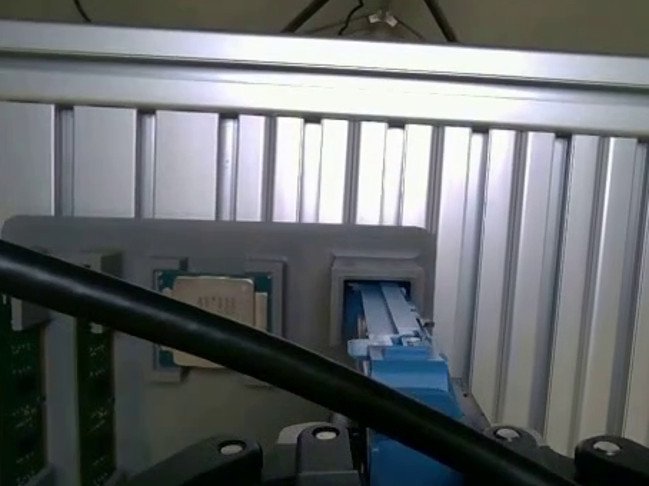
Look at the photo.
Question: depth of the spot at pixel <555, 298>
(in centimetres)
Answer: 26.9

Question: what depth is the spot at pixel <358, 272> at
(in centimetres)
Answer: 22.6

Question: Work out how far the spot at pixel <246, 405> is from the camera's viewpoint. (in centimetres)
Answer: 27.4

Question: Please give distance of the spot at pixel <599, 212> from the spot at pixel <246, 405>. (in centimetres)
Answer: 19.6

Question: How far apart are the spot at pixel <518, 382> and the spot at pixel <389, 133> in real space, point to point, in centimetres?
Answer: 13.8

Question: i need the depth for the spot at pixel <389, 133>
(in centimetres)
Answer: 26.8

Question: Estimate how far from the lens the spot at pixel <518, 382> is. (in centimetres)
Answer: 27.3

